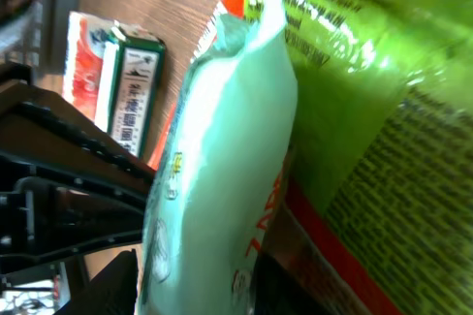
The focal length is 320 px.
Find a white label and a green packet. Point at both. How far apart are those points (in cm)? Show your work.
White label: at (138, 73), depth ≈ 21.0 cm
Green packet: at (396, 41), depth ≈ 6.5 cm
Difference in the image plane ≈ 8.5 cm
Depth difference = 21.0 − 6.5 = 14.5 cm
Total distance = √(difference in the image plane² + depth difference²) = √(8.5² + 14.5²) = 16.8 cm
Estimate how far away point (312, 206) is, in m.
0.086
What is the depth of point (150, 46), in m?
0.205
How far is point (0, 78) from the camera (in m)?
0.139
